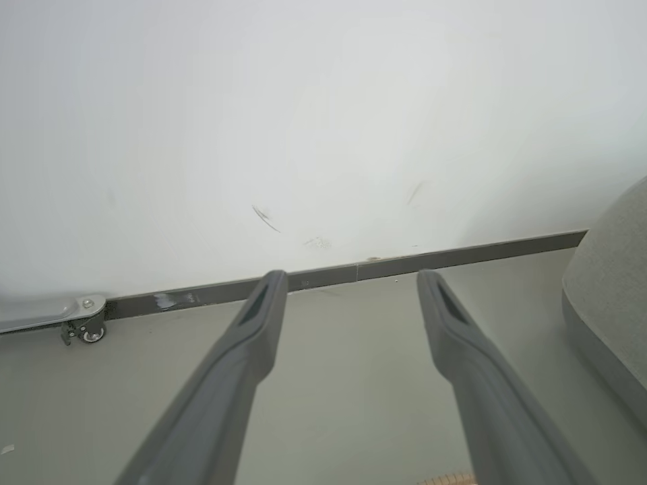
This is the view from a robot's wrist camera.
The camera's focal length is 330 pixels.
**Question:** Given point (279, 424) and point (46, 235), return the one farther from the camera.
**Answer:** Point (46, 235) is farther.

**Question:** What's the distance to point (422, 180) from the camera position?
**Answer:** The depth is 0.562 m.

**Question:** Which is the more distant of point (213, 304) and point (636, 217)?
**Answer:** Looks like point (213, 304).

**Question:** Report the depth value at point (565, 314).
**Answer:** Depth: 0.481 m.

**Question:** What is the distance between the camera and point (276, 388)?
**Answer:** The depth is 0.499 m.

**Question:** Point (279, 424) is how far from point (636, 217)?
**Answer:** I'd say 0.539 m.

